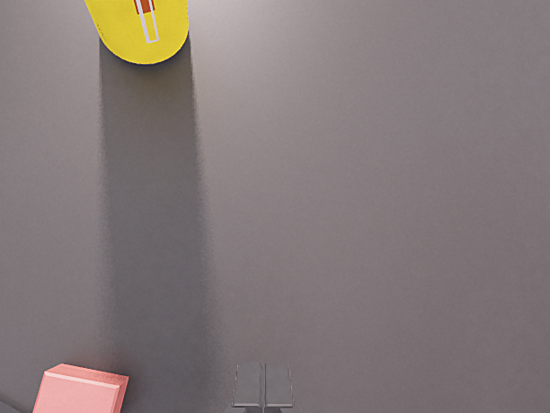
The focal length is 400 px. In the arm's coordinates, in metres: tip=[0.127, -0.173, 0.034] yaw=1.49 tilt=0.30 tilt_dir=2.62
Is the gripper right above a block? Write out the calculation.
Block: at (80, 399)
Going straight down, the gripper lands at: (249, 357)
Gap right in the image ≈ -0.082 m
Gap up in the image ≈ -0.014 m
Image right, in the arm's axes = (cos(yaw), sin(yaw)) = (cos(1.49), sin(1.49)) = (0.081, 0.997)
Image up, in the arm's axes = (-sin(yaw), cos(yaw)) = (-0.997, 0.081)
Move = gap right * image right + gap up * image up = -0.082 * (0.081, 0.997) + (-0.014) * (-0.997, 0.081) = (0.007, -0.083) m
New position = tip + move = (0.127, -0.173) + (0.007, -0.083) = (0.134, -0.256) m
Distance to move = sqrt(0.007^2 + (-0.083)^2) = 0.083 m
Lined up (within 0.02 m)? 0.083 >= 0.02, so no
